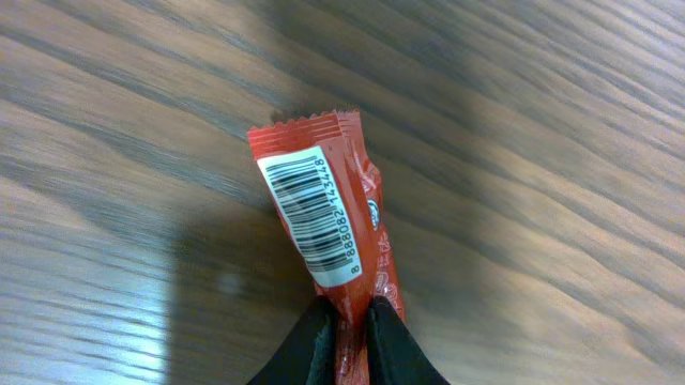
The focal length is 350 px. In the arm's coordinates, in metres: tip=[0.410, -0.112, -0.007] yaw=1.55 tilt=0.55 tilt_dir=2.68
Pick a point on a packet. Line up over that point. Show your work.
Packet: at (322, 175)
Spot straight below the gripper: (341, 315)
Gap right in the image ~ -0.008 m
Gap up in the image ~ 0.037 m
Image right, in the arm's axes = (cos(yaw), sin(yaw)) = (cos(1.55), sin(1.55)) = (0.021, 1.000)
Image up, in the arm's axes = (-sin(yaw), cos(yaw)) = (-1.000, 0.021)
Move = gap right * image right + gap up * image up = -0.008 * (0.021, 1.000) + 0.037 * (-1.000, 0.021) = (-0.037, -0.007) m
Target = tip + move = (0.410, -0.112) + (-0.037, -0.007) = (0.373, -0.119) m
Distance to move = sqrt((-0.037)**2 + (-0.007)**2) = 0.038 m
Lined up to begin with (within 0.02 m)? 0.038 >= 0.02, so no
